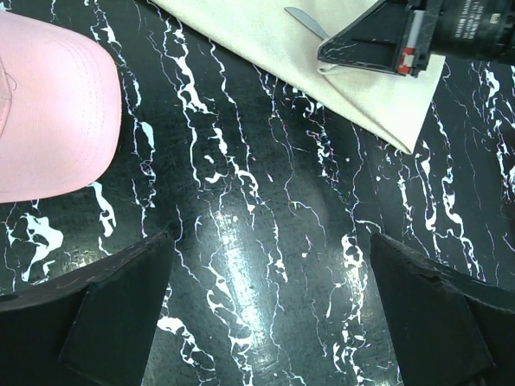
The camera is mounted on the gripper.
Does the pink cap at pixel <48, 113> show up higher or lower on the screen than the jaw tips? Higher.
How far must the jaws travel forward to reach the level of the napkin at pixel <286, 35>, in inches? Approximately 12.1 inches.
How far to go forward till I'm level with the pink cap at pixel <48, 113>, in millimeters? Approximately 135 millimeters.
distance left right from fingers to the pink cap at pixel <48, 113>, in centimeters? Left: 18.0 centimeters.
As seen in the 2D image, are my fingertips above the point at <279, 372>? Yes.
